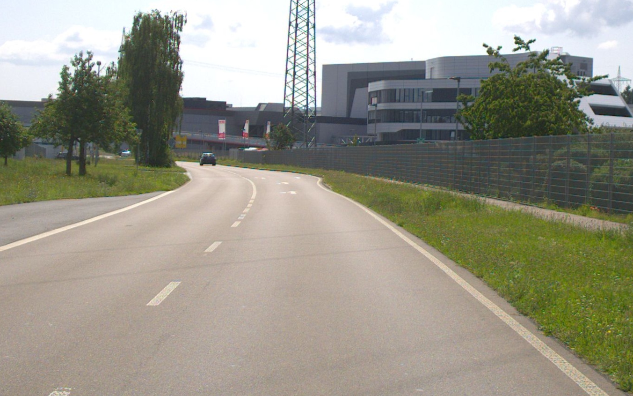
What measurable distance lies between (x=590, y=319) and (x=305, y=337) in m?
2.75

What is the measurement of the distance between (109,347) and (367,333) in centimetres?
227

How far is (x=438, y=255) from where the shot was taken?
79.6 feet

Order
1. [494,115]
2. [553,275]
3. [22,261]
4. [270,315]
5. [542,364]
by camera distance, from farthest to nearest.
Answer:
[494,115] > [22,261] > [553,275] > [270,315] > [542,364]

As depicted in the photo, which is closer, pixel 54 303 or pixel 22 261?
pixel 54 303

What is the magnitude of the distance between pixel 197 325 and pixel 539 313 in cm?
345

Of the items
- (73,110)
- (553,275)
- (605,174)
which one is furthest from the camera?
(73,110)

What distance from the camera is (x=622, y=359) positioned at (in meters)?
11.7

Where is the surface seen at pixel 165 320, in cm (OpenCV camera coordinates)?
(-137, 110, 1462)

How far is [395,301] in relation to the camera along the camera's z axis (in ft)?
54.5

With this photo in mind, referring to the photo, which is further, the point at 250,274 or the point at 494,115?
the point at 494,115

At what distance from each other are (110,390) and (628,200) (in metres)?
29.8

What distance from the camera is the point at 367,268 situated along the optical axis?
68.8ft

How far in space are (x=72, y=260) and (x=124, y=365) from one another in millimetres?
10659

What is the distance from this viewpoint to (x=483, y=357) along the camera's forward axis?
40.0 ft

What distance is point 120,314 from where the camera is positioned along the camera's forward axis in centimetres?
1509

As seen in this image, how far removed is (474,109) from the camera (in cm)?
6700

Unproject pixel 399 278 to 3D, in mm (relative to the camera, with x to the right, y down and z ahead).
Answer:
(1021, 983, 19719)

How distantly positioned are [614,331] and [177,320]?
396 cm

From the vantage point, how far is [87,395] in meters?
10.1

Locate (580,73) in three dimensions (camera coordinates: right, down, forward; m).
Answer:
(10.88, -5.06, 65.88)

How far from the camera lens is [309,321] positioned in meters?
14.7

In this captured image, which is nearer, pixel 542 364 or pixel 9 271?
pixel 542 364
